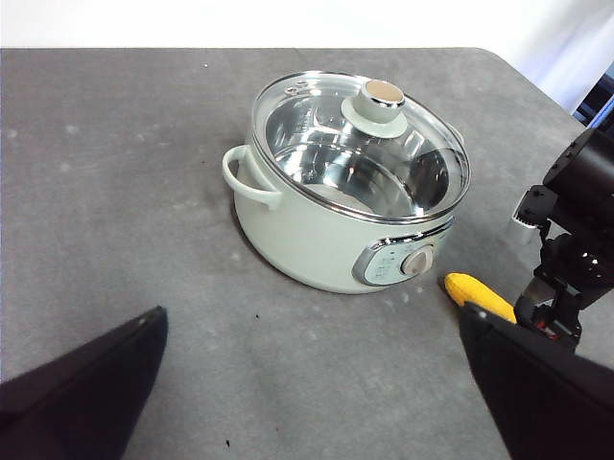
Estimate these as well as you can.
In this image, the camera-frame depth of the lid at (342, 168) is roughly 56.2 cm.
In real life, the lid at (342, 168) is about 23.5 cm long.
